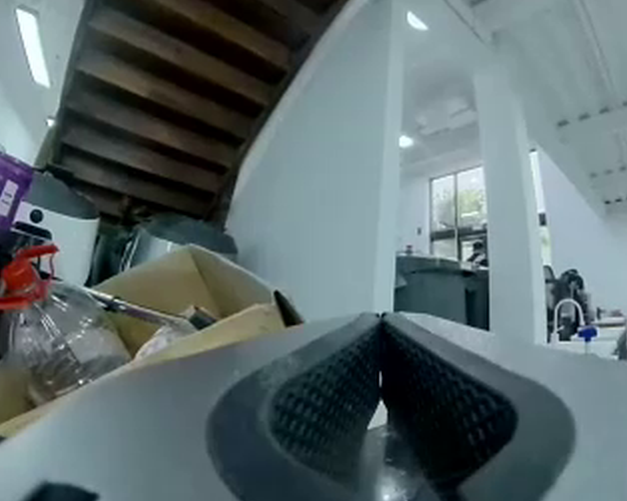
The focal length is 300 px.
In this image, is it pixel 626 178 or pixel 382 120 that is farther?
pixel 626 178

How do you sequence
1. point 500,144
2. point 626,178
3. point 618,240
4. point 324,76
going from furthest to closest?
point 618,240 → point 626,178 → point 324,76 → point 500,144

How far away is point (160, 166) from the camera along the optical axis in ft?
6.94

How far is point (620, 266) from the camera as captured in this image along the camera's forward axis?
3.69 meters

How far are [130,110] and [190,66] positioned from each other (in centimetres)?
55.9

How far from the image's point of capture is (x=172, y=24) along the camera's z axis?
139.5cm

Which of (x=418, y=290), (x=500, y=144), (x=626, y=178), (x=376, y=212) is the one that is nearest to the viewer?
(x=376, y=212)

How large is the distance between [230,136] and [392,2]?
1389mm

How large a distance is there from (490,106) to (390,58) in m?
0.89

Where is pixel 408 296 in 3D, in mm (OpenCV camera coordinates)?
(381, 201, 1238)

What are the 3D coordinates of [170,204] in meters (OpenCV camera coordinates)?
(-1.125, -0.314, 2.353)

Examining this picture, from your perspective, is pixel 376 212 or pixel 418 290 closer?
pixel 376 212

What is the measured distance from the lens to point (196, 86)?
1739 millimetres

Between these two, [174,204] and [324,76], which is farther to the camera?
[174,204]

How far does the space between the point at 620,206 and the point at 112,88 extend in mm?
6988

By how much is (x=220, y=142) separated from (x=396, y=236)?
1596mm

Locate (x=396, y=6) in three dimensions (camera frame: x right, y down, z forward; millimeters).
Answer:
(388, -1262, 1195)

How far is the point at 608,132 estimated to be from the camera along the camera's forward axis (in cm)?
194.9

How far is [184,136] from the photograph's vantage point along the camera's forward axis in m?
1.98

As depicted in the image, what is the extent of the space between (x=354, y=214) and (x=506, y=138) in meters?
1.11

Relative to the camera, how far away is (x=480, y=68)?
1.58 m

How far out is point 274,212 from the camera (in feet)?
5.97

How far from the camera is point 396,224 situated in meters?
1.08
